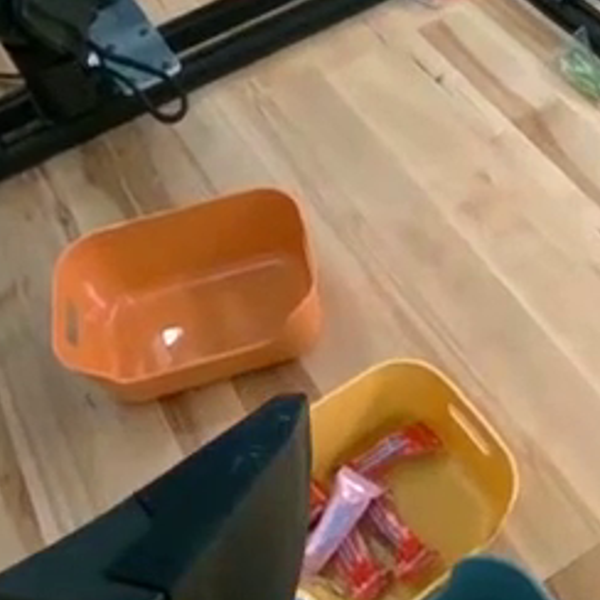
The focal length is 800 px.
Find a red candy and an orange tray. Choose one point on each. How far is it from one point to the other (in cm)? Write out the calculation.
Red candy: pixel (406, 443), depth ≈ 43.9 cm
Orange tray: pixel (188, 308), depth ≈ 53.2 cm
Gap in the image plane ≈ 16.2 cm
Depth gap = 53.2 - 43.9 = 9.3 cm
Total distance = sqrt(gap in the image plane^2 + depth gap^2) = sqrt(16.2^2 + 9.3^2) = 18.7 cm
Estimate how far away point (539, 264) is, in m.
0.523
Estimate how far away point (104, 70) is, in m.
0.636
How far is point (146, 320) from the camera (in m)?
0.530
